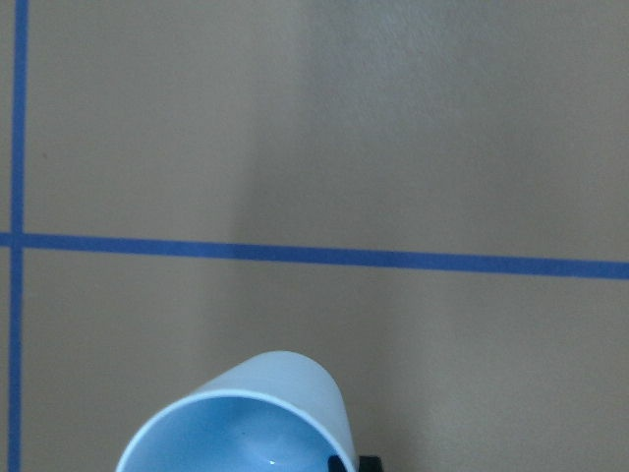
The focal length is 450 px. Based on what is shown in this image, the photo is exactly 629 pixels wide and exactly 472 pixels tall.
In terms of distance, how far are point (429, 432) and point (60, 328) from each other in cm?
25.5

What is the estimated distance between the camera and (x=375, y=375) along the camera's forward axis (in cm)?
28.4

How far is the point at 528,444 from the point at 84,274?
304 millimetres

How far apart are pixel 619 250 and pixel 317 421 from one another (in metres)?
0.216

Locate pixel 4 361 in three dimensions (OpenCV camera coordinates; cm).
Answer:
(-21.7, 8.9, 31.6)

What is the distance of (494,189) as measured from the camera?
0.270 m

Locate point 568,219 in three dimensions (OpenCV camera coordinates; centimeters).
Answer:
(14.8, -0.9, 26.5)

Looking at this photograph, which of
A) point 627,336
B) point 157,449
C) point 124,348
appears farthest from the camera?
point 124,348

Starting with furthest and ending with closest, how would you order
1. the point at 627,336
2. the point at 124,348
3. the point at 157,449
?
the point at 124,348, the point at 627,336, the point at 157,449

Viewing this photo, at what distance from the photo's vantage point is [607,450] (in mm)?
267

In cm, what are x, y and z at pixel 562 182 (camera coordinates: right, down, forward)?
(14.5, -3.0, 26.4)

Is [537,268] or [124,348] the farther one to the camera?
[124,348]

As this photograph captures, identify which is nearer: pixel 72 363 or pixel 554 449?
pixel 554 449

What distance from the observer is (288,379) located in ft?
0.581

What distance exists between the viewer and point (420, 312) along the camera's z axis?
27.8 cm

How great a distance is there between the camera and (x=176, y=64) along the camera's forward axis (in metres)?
0.293

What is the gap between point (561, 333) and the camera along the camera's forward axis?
0.879 feet

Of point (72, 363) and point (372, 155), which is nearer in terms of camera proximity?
point (372, 155)

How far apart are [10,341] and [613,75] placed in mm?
422

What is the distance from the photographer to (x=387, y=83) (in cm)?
27.6

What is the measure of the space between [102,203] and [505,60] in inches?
10.61

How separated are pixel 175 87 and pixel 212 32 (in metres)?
0.042

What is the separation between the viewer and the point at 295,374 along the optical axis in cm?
18.7
